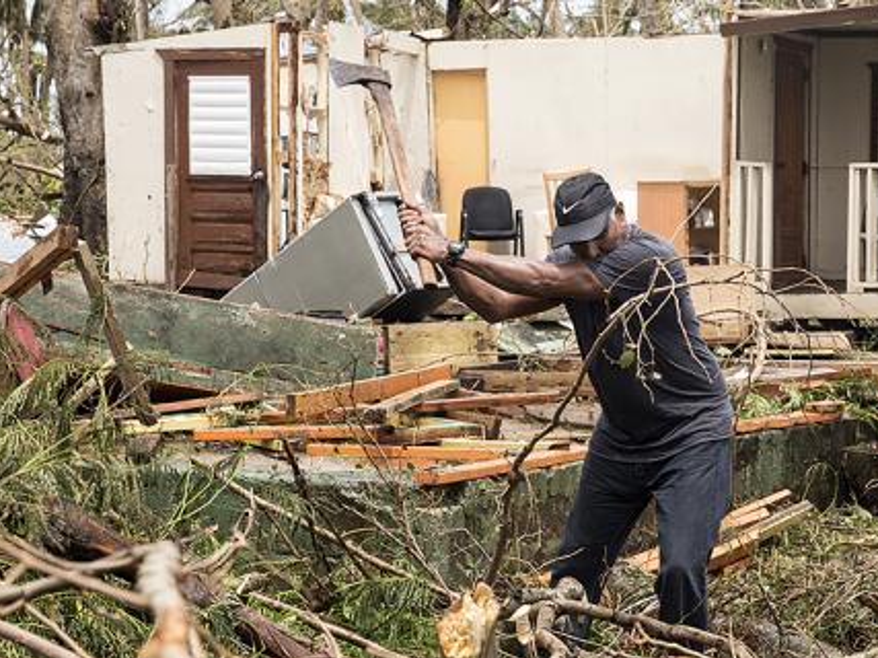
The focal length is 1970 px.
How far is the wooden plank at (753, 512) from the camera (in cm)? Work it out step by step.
Edges: (721, 523), (792, 496)
Actual size ≈ 36.9 cm
Apparent size = √((792 − 721)² + (523 − 496)²) = 76 px
Depth = focal length × actual size ÷ apparent size = 1970 × 36.9 ÷ 76 = 956.5 cm
